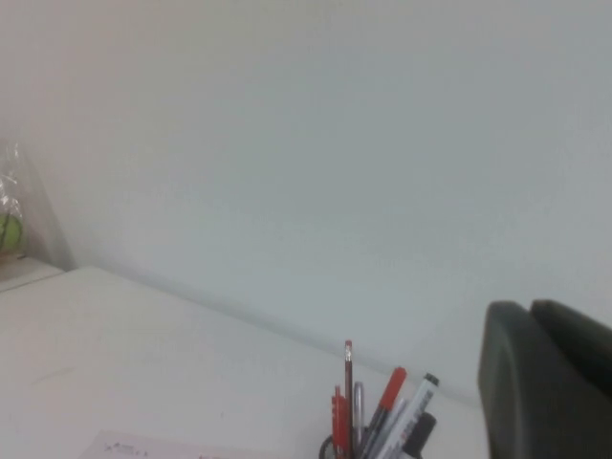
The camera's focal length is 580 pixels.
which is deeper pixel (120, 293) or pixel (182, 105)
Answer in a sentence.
As for pixel (120, 293) and pixel (182, 105), the farther away is pixel (120, 293).
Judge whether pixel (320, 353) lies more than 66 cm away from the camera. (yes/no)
Yes.
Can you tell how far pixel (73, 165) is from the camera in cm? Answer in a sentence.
Judging by eye, pixel (73, 165) is 115.6 cm from the camera.
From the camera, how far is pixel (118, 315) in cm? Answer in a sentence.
Pixel (118, 315) appears at a camera distance of 101.5 cm.
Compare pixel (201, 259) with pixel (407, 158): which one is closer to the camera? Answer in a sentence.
Of pixel (201, 259) and pixel (407, 158), the shallower in depth is pixel (407, 158).
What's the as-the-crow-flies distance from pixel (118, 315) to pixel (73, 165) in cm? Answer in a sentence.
The estimated distance from pixel (73, 165) to pixel (118, 315) is 33.9 cm.
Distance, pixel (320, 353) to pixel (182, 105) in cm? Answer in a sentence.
distance from pixel (320, 353) to pixel (182, 105) is roughly 44.9 cm
